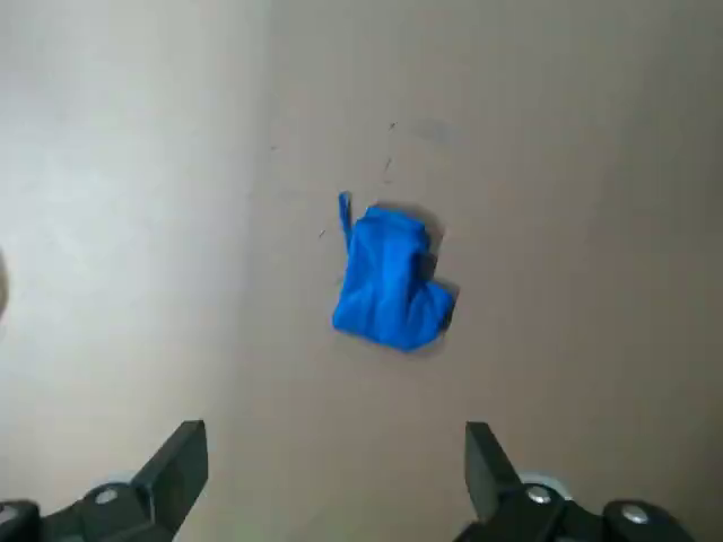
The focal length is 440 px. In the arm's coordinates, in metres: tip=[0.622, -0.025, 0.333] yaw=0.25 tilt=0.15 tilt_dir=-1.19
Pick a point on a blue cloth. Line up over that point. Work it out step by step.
Blue cloth: pixel (392, 307)
Going straight down, the gripper lands at: (349, 247)
Offset right in the picture ≈ 0.045 m
Offset up in the picture ≈ -0.064 m
Picture right, in the arm's axes = (cos(yaw), sin(yaw)) = (cos(0.25), sin(0.25)) = (0.969, 0.247)
Picture up, in the arm's axes = (-sin(yaw), cos(yaw)) = (-0.247, 0.969)
Move = offset right × picture right + offset up × picture up = 0.045 × (0.969, 0.247) + (-0.064) × (-0.247, 0.969) = (0.059, -0.051) m
Goal = tip + move = (0.622, -0.025) + (0.059, -0.051) = (0.681, -0.076) m
Length of the move = √(0.059² + (-0.051)²) = 0.078 m
Lined up before moving (within 0.02 m)? 0.078 ≥ 0.02, so no
